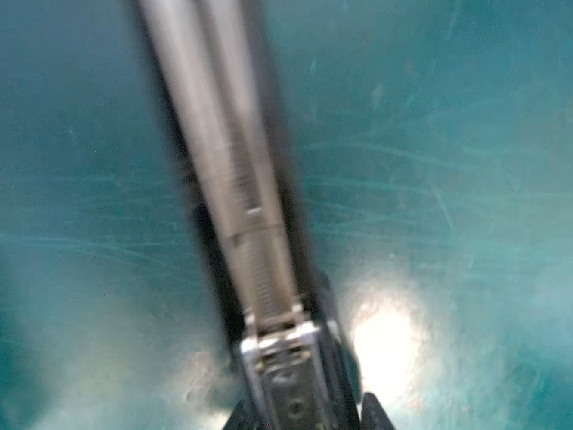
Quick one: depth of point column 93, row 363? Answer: 92 millimetres or so.
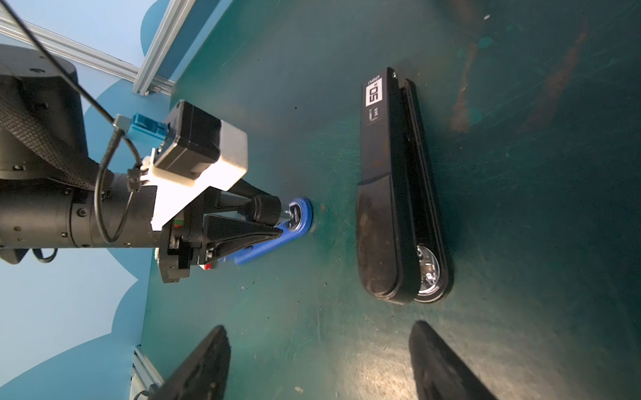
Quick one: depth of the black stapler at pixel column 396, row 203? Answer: 144 millimetres or so.
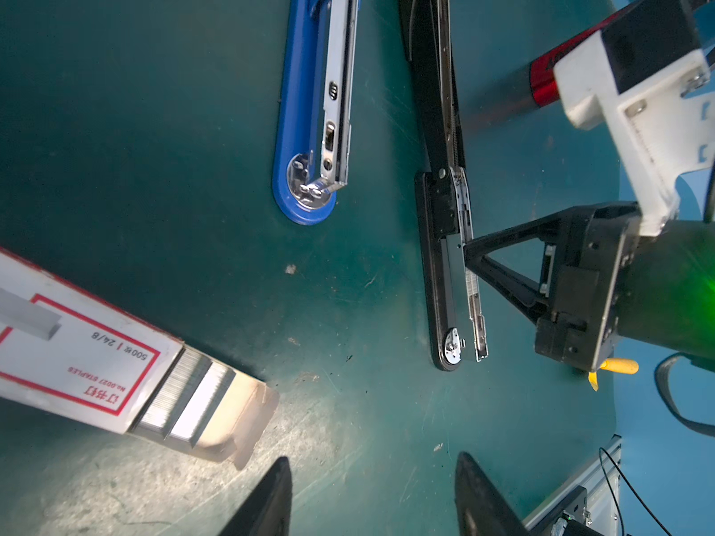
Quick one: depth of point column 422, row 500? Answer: 230 millimetres or so.
